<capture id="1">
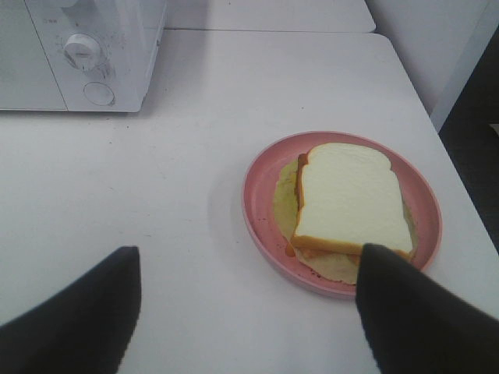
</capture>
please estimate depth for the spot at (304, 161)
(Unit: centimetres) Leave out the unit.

41.9

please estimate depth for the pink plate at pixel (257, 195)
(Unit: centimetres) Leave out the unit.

43.3

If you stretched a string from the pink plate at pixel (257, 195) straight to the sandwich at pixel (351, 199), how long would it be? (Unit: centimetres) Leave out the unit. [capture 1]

10.4

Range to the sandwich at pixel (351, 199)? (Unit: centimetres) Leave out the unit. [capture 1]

38.2

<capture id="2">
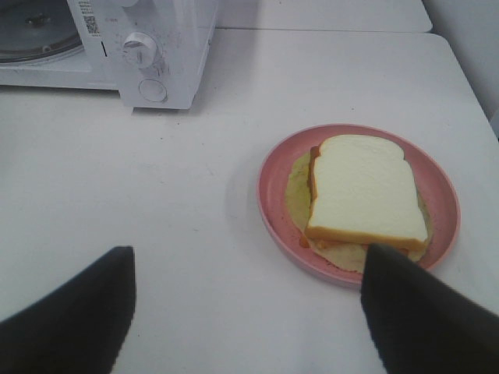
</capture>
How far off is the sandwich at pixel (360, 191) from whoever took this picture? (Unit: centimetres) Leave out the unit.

39.5

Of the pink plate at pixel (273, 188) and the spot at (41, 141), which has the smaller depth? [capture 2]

pink plate at pixel (273, 188)

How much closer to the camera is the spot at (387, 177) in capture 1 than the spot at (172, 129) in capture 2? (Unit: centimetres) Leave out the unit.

12.3

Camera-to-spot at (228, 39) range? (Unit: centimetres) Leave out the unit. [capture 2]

67.7

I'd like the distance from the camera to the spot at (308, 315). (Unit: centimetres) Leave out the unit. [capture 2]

36.0

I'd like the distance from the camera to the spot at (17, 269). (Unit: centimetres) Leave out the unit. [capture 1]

37.9

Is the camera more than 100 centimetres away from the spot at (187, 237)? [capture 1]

nope

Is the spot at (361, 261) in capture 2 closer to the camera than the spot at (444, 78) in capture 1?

yep

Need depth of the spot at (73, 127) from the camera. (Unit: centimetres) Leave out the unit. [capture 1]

51.5

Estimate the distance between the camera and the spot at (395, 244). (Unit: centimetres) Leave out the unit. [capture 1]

35.1

